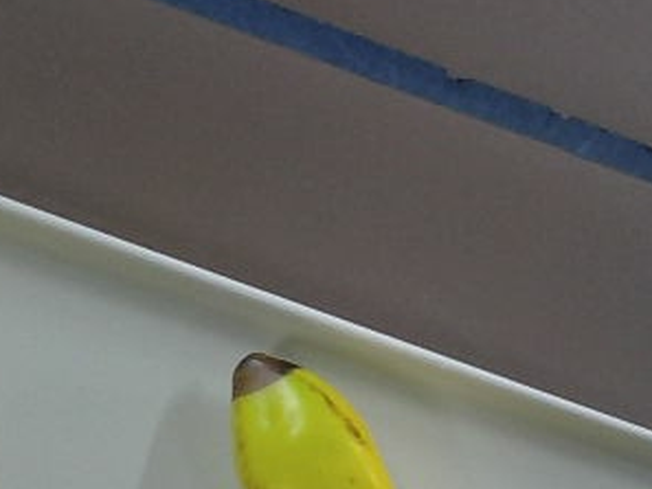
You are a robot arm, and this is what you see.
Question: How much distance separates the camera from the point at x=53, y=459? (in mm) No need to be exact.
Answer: 237 mm

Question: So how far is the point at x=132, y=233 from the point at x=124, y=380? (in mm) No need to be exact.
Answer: 35 mm

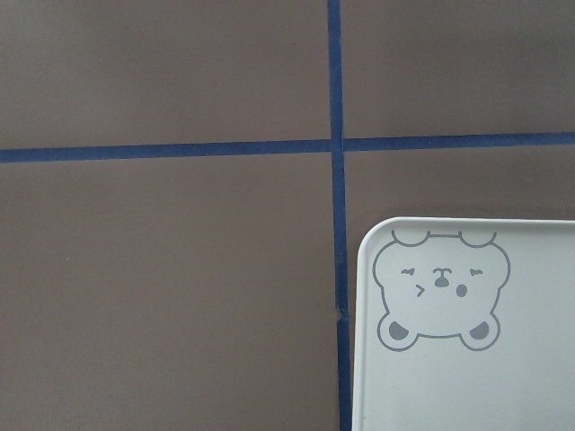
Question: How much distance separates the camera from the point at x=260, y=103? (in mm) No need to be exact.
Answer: 326 mm

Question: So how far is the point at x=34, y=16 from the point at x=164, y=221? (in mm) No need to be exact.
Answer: 183 mm

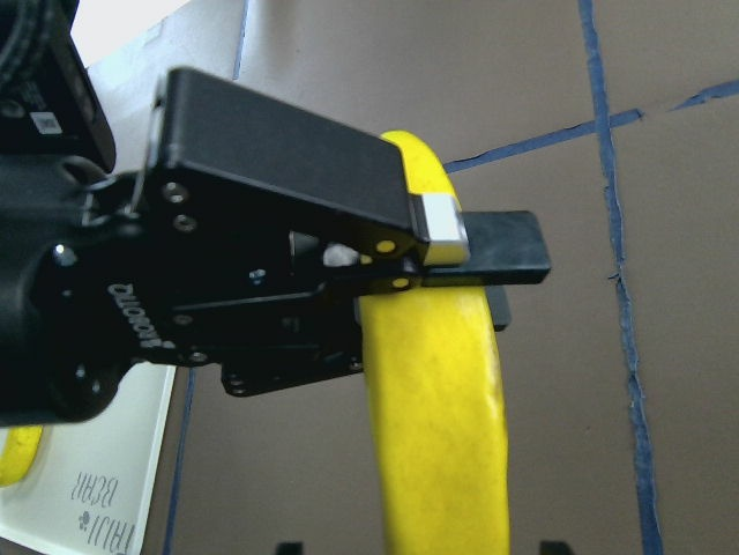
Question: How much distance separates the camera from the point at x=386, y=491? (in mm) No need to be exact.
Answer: 136 mm

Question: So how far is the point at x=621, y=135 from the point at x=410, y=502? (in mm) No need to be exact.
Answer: 314 mm

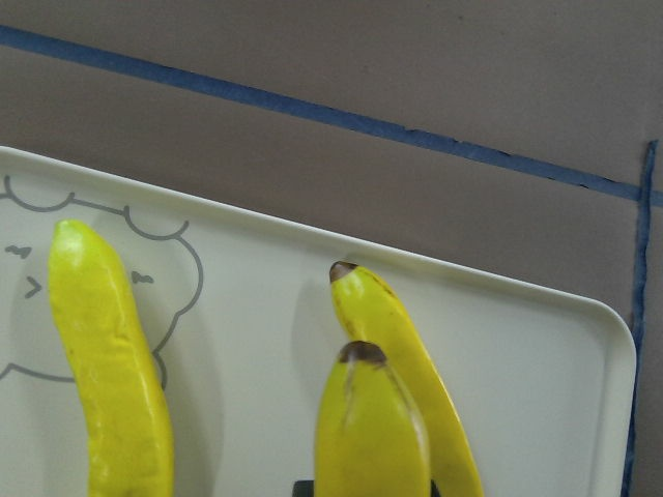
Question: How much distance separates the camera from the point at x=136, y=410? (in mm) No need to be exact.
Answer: 202 mm

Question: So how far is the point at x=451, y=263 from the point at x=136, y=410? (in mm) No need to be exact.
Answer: 172 mm

